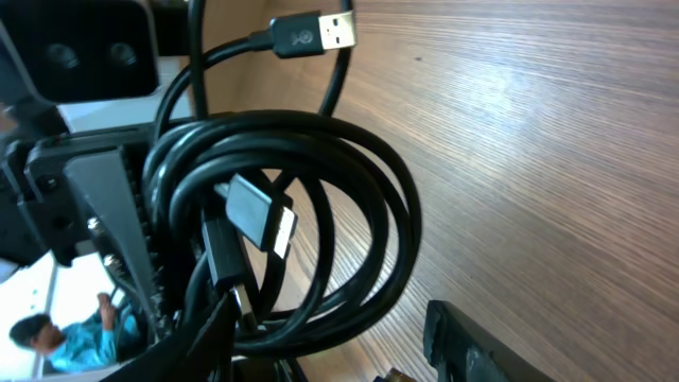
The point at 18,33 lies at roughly 0.112 meters from the camera.
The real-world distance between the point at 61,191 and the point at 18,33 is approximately 0.061 meters.
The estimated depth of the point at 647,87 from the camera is 0.238 meters.
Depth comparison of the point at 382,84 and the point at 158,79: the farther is the point at 382,84.
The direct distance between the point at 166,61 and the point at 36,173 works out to 0.067 meters.
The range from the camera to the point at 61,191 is 0.143 meters.
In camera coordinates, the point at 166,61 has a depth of 0.141 meters.
